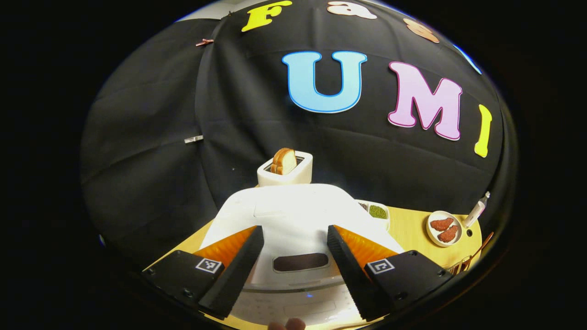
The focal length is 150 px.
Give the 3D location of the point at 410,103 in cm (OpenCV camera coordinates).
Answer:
(41.8, -26.2, 35.2)

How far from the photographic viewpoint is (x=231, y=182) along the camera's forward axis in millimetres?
831

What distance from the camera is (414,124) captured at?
380mm

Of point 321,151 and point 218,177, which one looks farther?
point 218,177

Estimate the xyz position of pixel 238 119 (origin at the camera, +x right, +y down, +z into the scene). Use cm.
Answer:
(-27.1, -26.1, 63.7)

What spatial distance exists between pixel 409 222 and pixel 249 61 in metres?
1.020

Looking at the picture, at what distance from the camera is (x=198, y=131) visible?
67.6 cm

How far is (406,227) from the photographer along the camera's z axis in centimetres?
36.3

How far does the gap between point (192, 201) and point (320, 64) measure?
103.5 cm

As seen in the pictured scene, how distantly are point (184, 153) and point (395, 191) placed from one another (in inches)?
41.64

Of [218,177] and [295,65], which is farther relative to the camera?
[218,177]

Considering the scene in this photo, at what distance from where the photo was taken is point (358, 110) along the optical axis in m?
0.451

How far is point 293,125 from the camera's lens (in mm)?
564

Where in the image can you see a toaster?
(286,179)

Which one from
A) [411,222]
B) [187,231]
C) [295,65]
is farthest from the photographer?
[187,231]

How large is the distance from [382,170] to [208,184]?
0.947m

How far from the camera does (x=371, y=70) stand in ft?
1.177

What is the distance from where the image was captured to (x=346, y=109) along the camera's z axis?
0.465 metres

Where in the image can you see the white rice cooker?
(289, 208)
